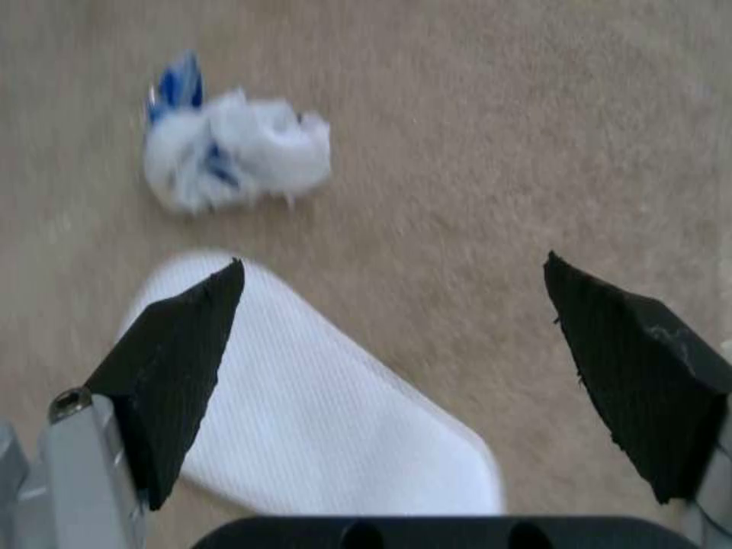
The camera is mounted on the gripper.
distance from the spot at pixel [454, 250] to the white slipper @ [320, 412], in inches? Roughly 6.1 inches in a straight line.
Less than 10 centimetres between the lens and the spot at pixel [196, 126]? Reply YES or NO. NO
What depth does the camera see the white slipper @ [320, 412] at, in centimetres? It's about 25.5 centimetres away.
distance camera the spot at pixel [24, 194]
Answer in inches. 11.0 inches.
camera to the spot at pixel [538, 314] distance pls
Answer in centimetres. The camera is 31.5 centimetres from the spot at pixel [538, 314].
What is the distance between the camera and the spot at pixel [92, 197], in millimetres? Depth: 289 millimetres.
